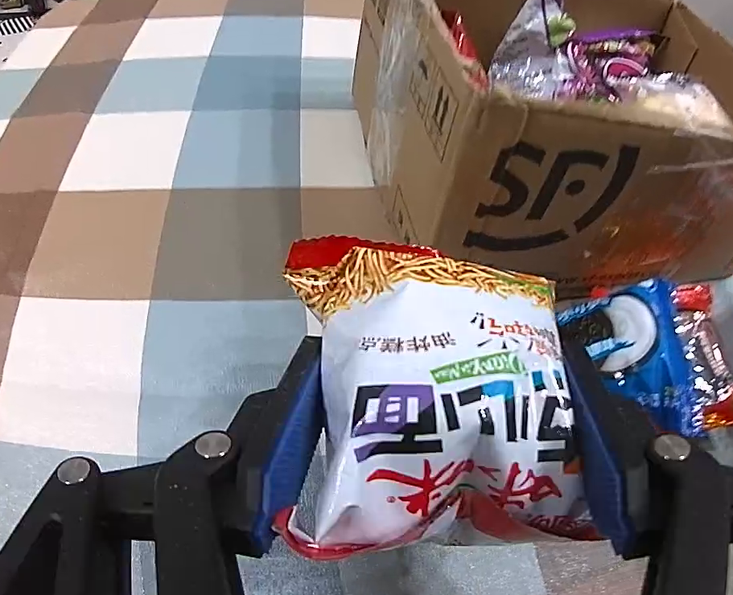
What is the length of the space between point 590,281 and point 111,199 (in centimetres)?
23.0

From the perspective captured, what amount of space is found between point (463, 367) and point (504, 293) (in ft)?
0.082

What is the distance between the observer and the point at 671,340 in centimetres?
14.4

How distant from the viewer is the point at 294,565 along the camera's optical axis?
0.474 ft

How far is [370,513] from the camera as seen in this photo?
0.084 meters

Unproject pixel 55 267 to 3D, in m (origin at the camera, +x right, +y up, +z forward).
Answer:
(-0.143, 0.008, 0.195)

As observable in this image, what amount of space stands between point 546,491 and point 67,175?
259 mm

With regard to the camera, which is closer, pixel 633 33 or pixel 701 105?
pixel 701 105

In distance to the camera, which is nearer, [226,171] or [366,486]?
[366,486]

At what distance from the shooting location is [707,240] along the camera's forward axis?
189mm

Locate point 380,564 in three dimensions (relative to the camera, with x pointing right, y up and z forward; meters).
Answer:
(0.001, -0.088, 0.146)

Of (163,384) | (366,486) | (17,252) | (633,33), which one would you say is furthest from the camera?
(633,33)

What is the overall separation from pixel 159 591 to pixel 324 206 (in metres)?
0.199

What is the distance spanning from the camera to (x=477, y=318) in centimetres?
10.1

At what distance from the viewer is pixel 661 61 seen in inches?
9.98

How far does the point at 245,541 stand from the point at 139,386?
0.121 m

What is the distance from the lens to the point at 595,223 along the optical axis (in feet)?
0.543

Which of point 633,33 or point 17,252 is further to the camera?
point 633,33

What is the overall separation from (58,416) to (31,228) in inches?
3.92

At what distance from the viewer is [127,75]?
11.05 inches

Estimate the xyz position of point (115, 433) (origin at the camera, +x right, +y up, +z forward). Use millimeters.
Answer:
(-92, -52, 161)

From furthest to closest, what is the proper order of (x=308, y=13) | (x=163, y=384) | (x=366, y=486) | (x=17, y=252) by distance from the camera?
(x=308, y=13)
(x=17, y=252)
(x=163, y=384)
(x=366, y=486)

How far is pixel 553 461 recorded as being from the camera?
88mm
